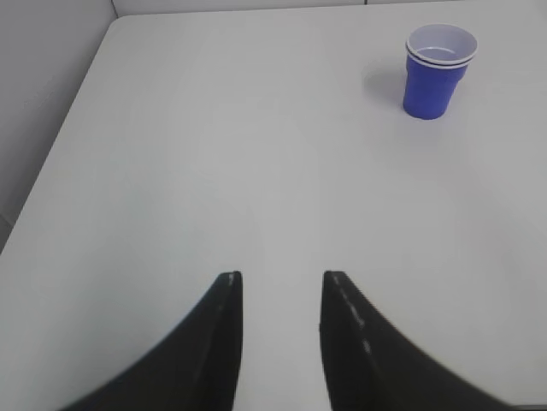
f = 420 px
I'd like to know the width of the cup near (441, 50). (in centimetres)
Approximately 6.0 centimetres
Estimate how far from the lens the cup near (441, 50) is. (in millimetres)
Approximately 482 millimetres
